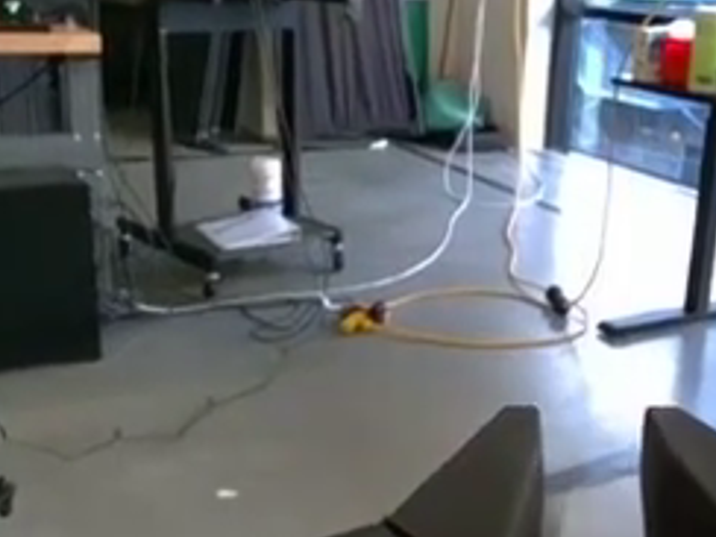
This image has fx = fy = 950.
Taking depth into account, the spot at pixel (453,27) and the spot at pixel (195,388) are 349.9 cm apart.
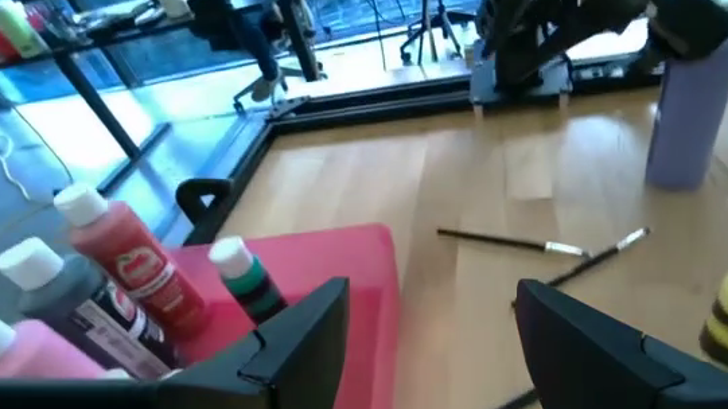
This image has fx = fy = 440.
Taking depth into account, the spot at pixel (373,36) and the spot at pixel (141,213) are 189.2 cm apart.
